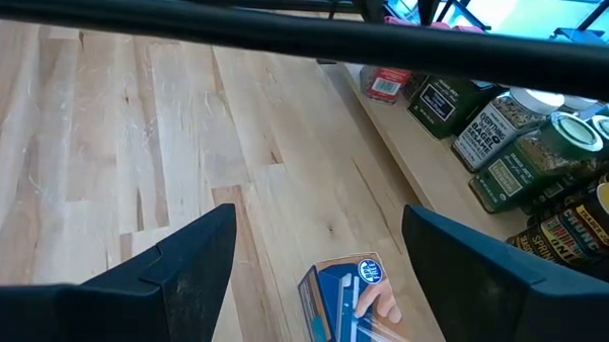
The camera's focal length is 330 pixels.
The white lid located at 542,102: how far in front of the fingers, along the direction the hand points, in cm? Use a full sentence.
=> The along-axis distance from the fingertips to the white lid located at 542,102 works out to 19.8 cm.
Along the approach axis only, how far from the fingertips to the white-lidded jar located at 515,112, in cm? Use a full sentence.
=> The forward distance from the fingertips along the gripper's pointing direction to the white-lidded jar located at 515,112 is 21.5 cm.
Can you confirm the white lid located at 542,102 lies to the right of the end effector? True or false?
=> true
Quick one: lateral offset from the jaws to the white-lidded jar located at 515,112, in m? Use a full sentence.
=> In the left-right direction, the white-lidded jar located at 515,112 is displaced from the claw by 0.206 m right.
